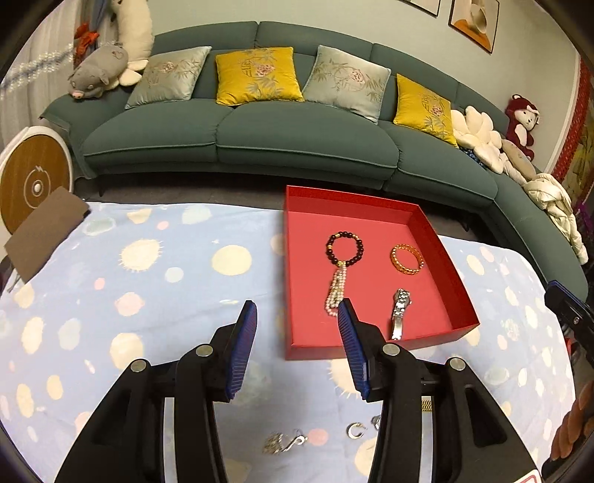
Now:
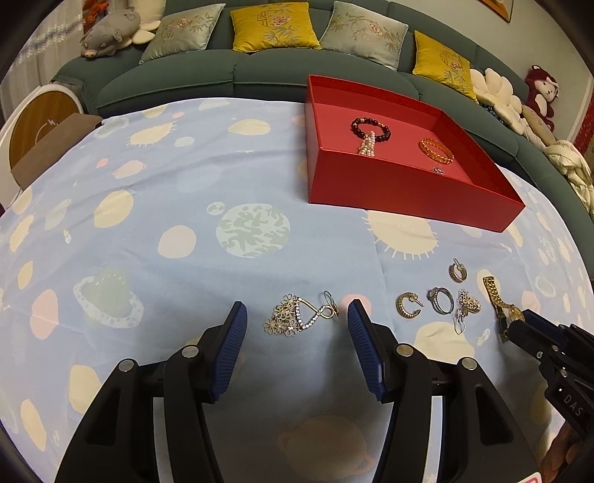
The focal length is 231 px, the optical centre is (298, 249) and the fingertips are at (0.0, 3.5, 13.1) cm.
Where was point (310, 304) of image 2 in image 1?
[288, 437]
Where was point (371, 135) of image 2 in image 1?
[343, 269]
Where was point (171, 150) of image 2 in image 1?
[163, 285]
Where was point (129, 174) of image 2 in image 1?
[130, 312]
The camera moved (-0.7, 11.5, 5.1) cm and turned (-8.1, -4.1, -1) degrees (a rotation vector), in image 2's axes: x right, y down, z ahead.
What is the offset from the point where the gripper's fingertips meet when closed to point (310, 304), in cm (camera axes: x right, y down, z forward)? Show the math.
In image 1: (288, 437)
Lens distortion: too large to triangulate
Estimated depth ≈ 13.1 cm
Right of the camera = (x − centre x) × depth ÷ focal length = (310 − 298) × 13.1 ÷ 231 = 0.7 cm
Down from the camera = (y − centre y) × depth ÷ focal length = (304 − 249) × 13.1 ÷ 231 = 3.1 cm
From the fingertips = (right, down, depth) − fingertips = (0.7, 3.1, 13.1) − (0.0, 3.5, 13.1) = (0.7, -0.4, 0.0) cm
If I closed now, would that point be between the fingertips? yes
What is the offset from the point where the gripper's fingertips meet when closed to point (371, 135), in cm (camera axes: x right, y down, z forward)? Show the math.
In image 1: (343, 269)
Lens distortion: too large to triangulate
Estimated depth ≈ 22.2 cm
Right of the camera ≈ 8.1 cm
Down from the camera ≈ -12.5 cm
From the fingertips = (right, down, depth) − fingertips = (8.1, -12.5, 22.2) − (0.0, 3.5, 13.1) = (8.1, -16.0, 9.1) cm
If I closed now, would that point be between the fingertips? no
